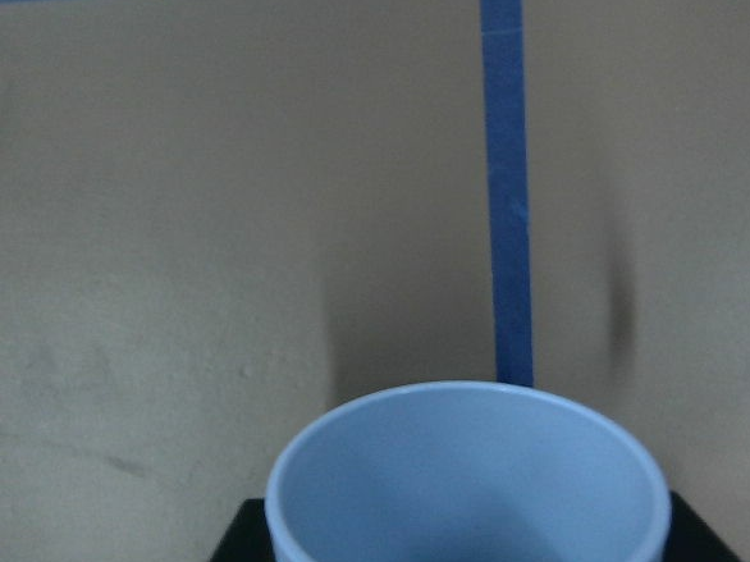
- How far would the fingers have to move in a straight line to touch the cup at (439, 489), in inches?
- 0.5 inches
